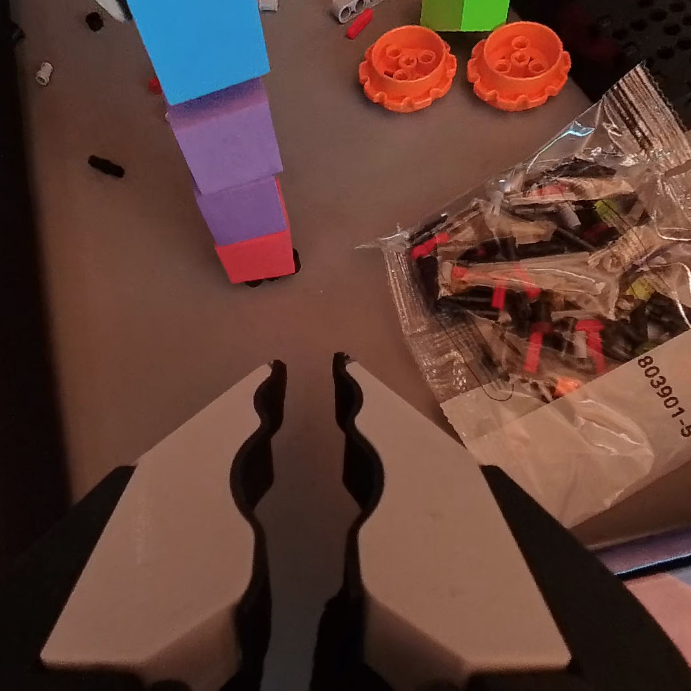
Determine whether the spot at (183, 592) or the red cube at (257, 256) is closer to the camera.
(A) the spot at (183, 592)
(B) the red cube at (257, 256)
Answer:
(A) the spot at (183, 592)
Guess how far the blue cube at (195, 10) is from the lens.
(A) 0.245 meters
(B) 0.055 meters
(C) 0.026 meters
(D) 0.116 meters
Answer:
(D) 0.116 meters
Which is closer to where the photo was taken from, the spot at (584, 575) or the spot at (46, 287)?
(A) the spot at (46, 287)
(B) the spot at (584, 575)
Answer:
(B) the spot at (584, 575)
Checking: how far is the spot at (522, 637) from my camera right now?
(A) 0.063 meters
(B) 0.112 meters
(C) 0.020 meters
(D) 0.036 meters
Answer:
(A) 0.063 meters
How far does the camera sit from the black perforated block at (661, 15)?
(A) 0.224 meters
(B) 0.126 meters
Answer:
(A) 0.224 meters
The spot at (628, 94): how much farther than the spot at (633, 605)?
(A) 0.551 meters
(B) 0.277 meters
(C) 0.070 meters
(D) 0.140 meters
Answer:
(D) 0.140 meters
What's the depth to the spot at (212, 185)?
(A) 0.155 meters
(B) 0.340 meters
(C) 0.105 meters
(D) 0.230 meters
Answer:
(A) 0.155 meters
